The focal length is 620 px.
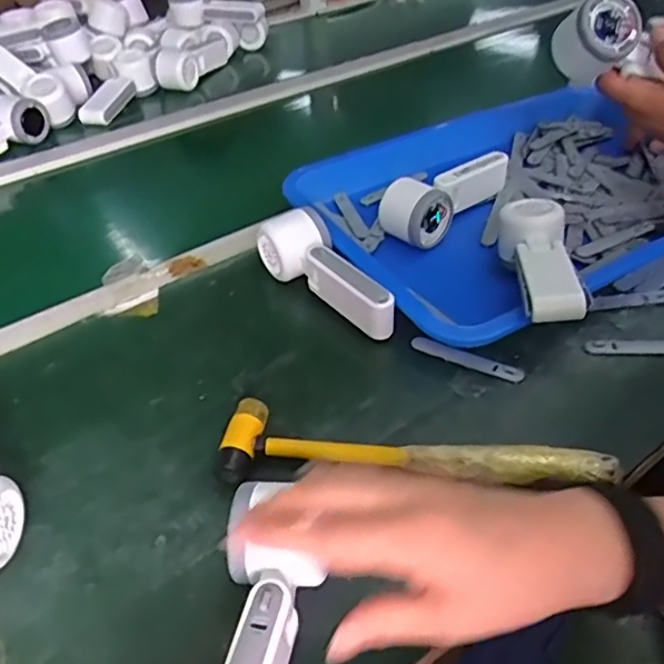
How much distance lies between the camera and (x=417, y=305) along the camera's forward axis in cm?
51.8

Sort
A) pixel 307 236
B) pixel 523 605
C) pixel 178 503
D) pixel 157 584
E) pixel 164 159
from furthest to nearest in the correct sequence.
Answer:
pixel 164 159
pixel 307 236
pixel 178 503
pixel 157 584
pixel 523 605

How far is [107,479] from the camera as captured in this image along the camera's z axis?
17.55 inches

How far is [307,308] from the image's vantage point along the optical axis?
0.58 metres

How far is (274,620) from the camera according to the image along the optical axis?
0.31m

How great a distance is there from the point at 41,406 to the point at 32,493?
8.9 cm

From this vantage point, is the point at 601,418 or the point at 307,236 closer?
the point at 601,418

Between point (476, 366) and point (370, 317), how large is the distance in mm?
97

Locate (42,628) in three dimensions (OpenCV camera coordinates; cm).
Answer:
(-17.0, 17.4, 36.7)

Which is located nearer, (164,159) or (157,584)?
(157,584)

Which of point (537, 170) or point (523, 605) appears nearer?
point (523, 605)

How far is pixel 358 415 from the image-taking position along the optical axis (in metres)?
0.48

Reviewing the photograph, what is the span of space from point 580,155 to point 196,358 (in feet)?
1.72

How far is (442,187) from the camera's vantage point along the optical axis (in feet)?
2.07

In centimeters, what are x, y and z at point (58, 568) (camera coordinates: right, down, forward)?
(-17.3, 15.0, 39.5)

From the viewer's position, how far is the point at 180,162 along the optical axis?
211.7 centimetres

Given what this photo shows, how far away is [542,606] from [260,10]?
1.10 m

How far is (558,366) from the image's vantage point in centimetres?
50.0

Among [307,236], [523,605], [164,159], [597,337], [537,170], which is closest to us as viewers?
[523,605]

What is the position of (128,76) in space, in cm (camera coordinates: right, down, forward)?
(-31.9, -40.2, 101.0)

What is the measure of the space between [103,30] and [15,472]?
0.89 meters

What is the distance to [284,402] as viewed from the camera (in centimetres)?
49.4

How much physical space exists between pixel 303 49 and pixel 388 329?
109.1 centimetres
